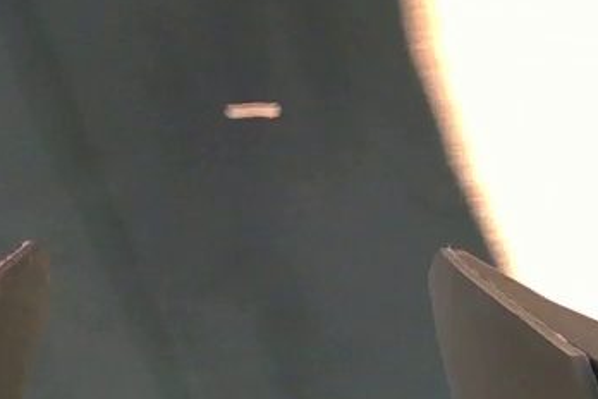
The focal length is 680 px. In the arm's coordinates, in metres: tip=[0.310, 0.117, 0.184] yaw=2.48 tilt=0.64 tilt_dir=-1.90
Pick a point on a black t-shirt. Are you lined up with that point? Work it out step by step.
Black t-shirt: pixel (193, 148)
Where the gripper would land if lowered straight down: (326, 124)
Error right in the image ≈ -0.064 m
Error up in the image ≈ -0.016 m
Image right, in the arm's axes = (cos(yaw), sin(yaw)) = (cos(2.48), sin(2.48)) = (-0.789, 0.614)
Image up, in the arm's axes = (-sin(yaw), cos(yaw)) = (-0.614, -0.789)
Move = error right * image right + error up * image up = -0.064 * (-0.789, 0.614) + (-0.016) * (-0.614, -0.789) = (0.060, -0.027) m
New position = tip + move = (0.310, 0.117) + (0.060, -0.027) = (0.370, 0.090) m
Length of the move = sqrt(0.060^2 + (-0.027)^2) = 0.066 m
Lined up (within 0.02 m)? 0.066 >= 0.02, so no
